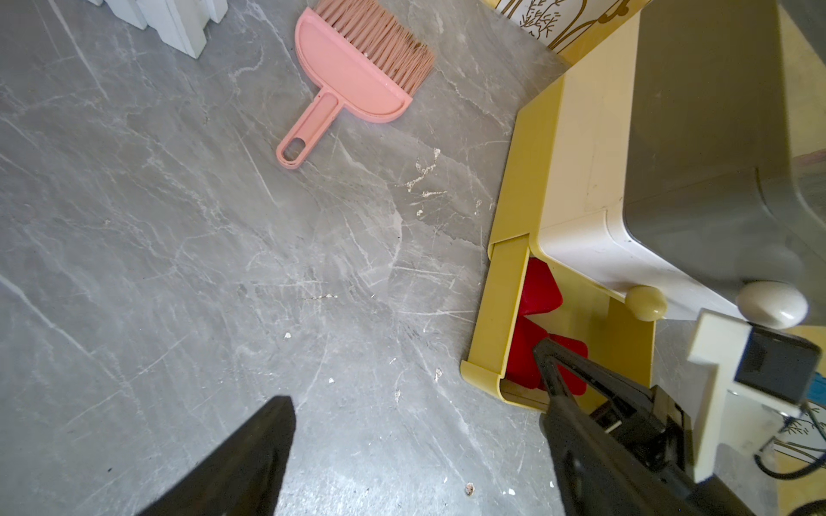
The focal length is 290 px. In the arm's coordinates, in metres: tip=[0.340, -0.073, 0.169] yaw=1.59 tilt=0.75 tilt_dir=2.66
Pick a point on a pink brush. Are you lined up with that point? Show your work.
Pink brush: pixel (357, 75)
Going straight down, the gripper lands at: (336, 346)
Offset right in the image ≈ 0.010 m
Offset up in the image ≈ 0.238 m
Image right, in the arm's axes = (cos(yaw), sin(yaw)) = (cos(1.59), sin(1.59)) = (-0.019, 1.000)
Image up, in the arm's axes = (-sin(yaw), cos(yaw)) = (-1.000, -0.019)
Move = offset right × image right + offset up × image up = 0.010 × (-0.019, 1.000) + 0.238 × (-1.000, -0.019) = (-0.238, 0.005) m
Goal = tip + move = (0.340, -0.073) + (-0.238, 0.005) = (0.102, -0.068) m
Length of the move = √((-0.238)² + 0.005²) = 0.238 m
Lined up (within 0.02 m)? 0.238 ≥ 0.02, so no
